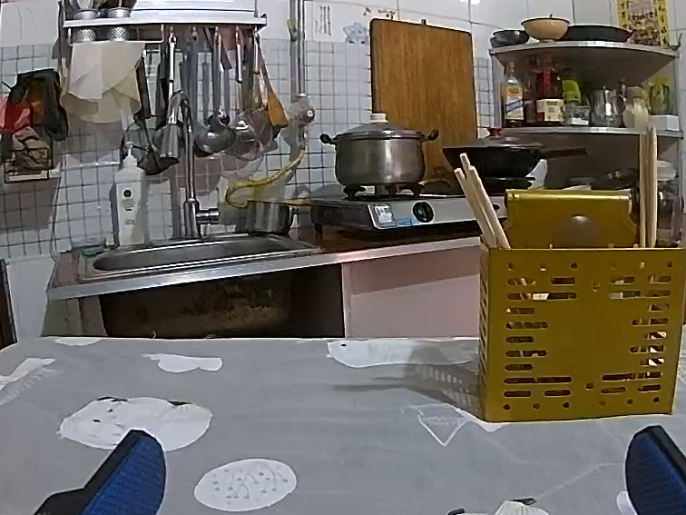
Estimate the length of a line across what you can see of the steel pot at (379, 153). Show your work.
Real span: about 23.1 cm
Opposite edges: (335, 152), (422, 147)
Span in pixels = sqrt((422 - 335)^2 + (152 - 147)^2) = 87 px
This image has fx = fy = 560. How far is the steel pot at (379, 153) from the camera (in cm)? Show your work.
Distance from the camera = focal length * real span / span in pixels = 560 * 23.1 / 87 = 148.7 cm
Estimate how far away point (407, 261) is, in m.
1.326
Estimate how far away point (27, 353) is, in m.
0.500
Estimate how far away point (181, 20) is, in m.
1.366
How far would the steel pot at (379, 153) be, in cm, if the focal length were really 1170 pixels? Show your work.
Distance from the camera = focal length * real span / span in pixels = 1170 * 23.1 / 87 = 310.7 cm
